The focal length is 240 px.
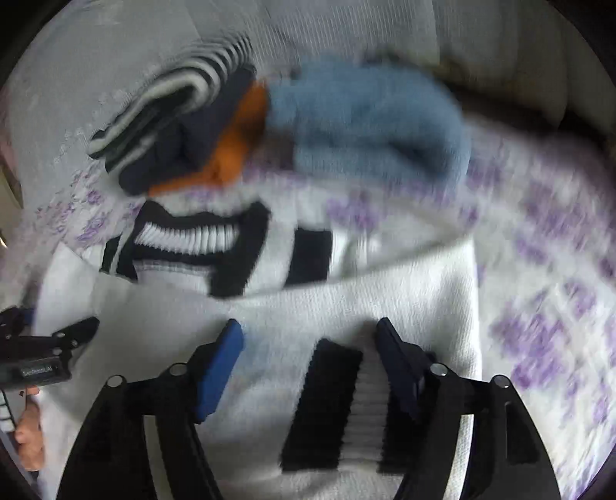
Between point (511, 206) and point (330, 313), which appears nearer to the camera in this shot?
point (330, 313)

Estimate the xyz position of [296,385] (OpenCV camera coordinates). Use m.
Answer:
(-0.006, 0.057, 0.100)

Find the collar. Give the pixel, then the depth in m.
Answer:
(193, 239), 0.173 m

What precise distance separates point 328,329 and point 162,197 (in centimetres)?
24.8

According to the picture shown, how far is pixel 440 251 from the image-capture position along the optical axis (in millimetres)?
134

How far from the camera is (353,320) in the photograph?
0.116m

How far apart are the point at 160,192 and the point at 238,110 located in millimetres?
137

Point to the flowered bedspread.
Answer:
[547, 308]

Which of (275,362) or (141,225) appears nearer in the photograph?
(275,362)

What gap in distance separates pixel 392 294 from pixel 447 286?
0.114ft

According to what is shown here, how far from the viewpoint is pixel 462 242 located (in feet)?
0.434

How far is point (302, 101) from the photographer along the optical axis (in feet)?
0.541

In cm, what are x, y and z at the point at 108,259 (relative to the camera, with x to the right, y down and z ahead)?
(-19.2, -0.3, 16.8)

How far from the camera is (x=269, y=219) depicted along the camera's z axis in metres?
0.177

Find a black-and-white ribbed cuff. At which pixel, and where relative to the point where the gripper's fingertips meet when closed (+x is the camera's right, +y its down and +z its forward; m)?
(331, 404), offset (0.009, 0.027, -0.037)

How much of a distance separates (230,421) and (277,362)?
3.9cm

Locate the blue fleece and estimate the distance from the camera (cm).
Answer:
(370, 127), 16.7 cm

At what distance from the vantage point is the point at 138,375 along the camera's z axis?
102 millimetres

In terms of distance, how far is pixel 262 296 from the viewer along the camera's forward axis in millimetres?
127

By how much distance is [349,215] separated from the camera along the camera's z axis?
17.4 cm

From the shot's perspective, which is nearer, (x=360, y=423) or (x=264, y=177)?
(x=360, y=423)
